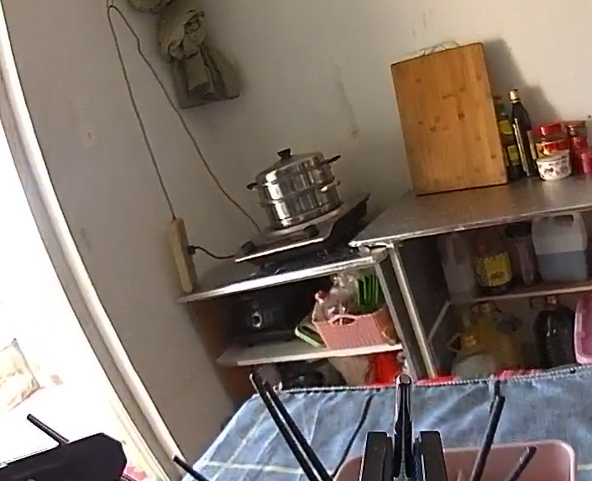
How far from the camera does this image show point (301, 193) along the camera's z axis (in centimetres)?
154.3

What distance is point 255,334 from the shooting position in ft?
5.706

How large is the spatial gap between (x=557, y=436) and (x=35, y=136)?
57.77 inches

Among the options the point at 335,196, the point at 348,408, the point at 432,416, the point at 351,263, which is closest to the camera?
the point at 432,416

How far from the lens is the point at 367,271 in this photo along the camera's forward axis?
143.6cm

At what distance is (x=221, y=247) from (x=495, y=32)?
3.847 ft

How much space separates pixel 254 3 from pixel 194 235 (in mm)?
859

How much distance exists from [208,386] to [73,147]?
2.975 feet

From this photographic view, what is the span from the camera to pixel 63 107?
56.29 inches

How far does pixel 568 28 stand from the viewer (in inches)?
51.10

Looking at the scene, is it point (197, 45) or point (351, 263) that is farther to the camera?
point (197, 45)

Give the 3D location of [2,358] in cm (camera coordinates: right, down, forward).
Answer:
(-243.9, 83.1, 366.5)

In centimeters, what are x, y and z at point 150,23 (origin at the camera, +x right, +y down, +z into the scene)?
(-55.3, -79.7, 172.7)

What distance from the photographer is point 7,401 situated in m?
3.596

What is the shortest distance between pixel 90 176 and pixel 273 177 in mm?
563

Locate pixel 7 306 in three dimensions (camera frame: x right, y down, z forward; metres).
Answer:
(-2.096, 0.381, 3.279)

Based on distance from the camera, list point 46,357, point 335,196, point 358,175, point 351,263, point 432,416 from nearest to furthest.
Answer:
point 432,416 → point 351,263 → point 335,196 → point 358,175 → point 46,357

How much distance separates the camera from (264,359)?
5.376 ft

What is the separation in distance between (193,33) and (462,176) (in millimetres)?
1091

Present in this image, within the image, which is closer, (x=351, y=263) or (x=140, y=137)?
(x=351, y=263)

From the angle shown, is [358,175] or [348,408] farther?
[358,175]

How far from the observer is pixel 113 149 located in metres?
1.557

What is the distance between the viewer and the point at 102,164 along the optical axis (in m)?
1.518
